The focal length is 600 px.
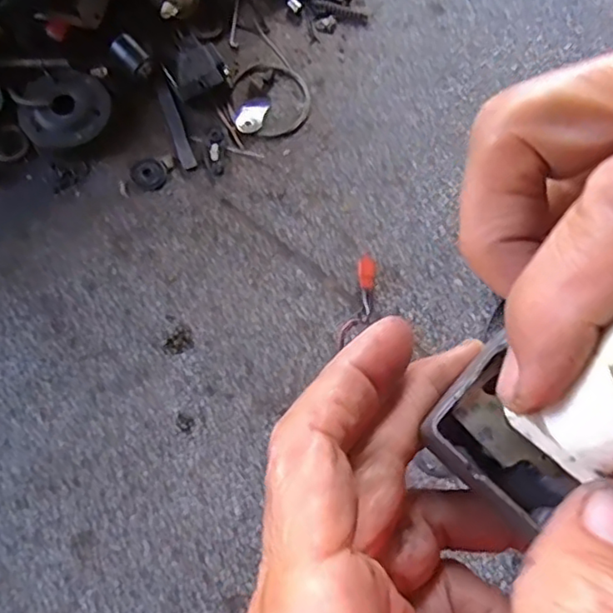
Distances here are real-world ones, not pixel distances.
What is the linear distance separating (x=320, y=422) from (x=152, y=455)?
512 millimetres

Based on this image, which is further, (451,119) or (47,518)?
(451,119)

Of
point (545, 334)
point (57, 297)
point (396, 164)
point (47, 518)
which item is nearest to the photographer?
point (545, 334)

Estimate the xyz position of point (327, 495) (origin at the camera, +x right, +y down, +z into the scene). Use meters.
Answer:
(0.004, 0.039, 0.125)

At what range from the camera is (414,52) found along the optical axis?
0.783 m

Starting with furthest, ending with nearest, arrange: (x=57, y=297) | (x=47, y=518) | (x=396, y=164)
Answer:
1. (x=396, y=164)
2. (x=57, y=297)
3. (x=47, y=518)

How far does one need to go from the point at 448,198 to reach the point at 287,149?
20.1 centimetres

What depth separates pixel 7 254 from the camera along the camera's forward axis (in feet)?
2.191

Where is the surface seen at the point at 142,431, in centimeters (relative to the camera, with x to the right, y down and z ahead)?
(-16.8, 12.7, 61.3)

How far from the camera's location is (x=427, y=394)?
0.526ft

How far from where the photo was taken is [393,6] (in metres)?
0.807

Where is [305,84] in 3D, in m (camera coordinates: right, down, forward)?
(-0.002, -0.279, 0.756)

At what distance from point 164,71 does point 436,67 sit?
1.124 feet

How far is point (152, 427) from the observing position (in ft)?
2.017

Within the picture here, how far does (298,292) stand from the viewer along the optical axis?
0.665m

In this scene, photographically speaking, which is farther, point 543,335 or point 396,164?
point 396,164

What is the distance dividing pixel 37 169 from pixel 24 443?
0.313 m

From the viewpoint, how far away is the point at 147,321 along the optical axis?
650 mm

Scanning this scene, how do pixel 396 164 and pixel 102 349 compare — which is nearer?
pixel 102 349

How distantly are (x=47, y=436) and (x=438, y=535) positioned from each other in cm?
54.3

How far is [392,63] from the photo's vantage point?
77.5 centimetres

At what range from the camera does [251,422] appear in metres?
0.620

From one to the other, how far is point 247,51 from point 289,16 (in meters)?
0.078
